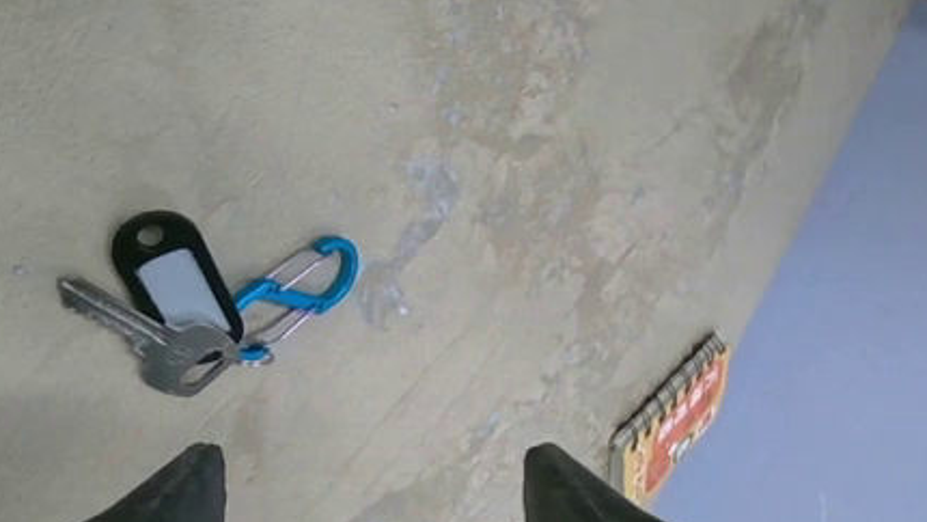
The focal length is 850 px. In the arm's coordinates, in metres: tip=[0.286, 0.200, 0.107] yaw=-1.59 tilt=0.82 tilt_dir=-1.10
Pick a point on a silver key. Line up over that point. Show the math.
Silver key: pixel (182, 359)
Spot straight below the gripper: (113, 293)
Gap right in the picture ~ 0.015 m
Gap up in the picture ~ -0.025 m
Picture right, in the arm's axes = (cos(yaw), sin(yaw)) = (cos(-1.59), sin(-1.59)) = (-0.019, -1.000)
Picture up, in the arm's axes = (-sin(yaw), cos(yaw)) = (1.000, -0.019)
Move = gap right * picture right + gap up * picture up = 0.015 * (-0.019, -1.000) + (-0.025) * (1.000, -0.019) = (-0.025, -0.015) m
New position = tip + move = (0.286, 0.200) + (-0.025, -0.015) = (0.261, 0.185) m
Distance to move = sqrt((-0.025)**2 + (-0.015)**2) = 0.029 m
Lined up already (within 0.02 m)? 0.029 >= 0.02, so no
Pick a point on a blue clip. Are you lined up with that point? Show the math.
Blue clip: pixel (272, 290)
Spot straight below the gripper: (113, 293)
Gap right in the picture ~ 0.046 m
Gap up in the picture ~ -0.014 m
Picture right, in the arm's axes = (cos(yaw), sin(yaw)) = (cos(-1.59), sin(-1.59)) = (-0.019, -1.000)
Picture up, in the arm's axes = (-sin(yaw), cos(yaw)) = (1.000, -0.019)
Move = gap right * picture right + gap up * picture up = 0.046 * (-0.019, -1.000) + (-0.014) * (1.000, -0.019) = (-0.015, -0.046) m
New position = tip + move = (0.286, 0.200) + (-0.015, -0.046) = (0.271, 0.154) m
Distance to move = sqrt((-0.015)**2 + (-0.046)**2) = 0.048 m
Lined up (within 0.02 m)? 0.048 >= 0.02, so no
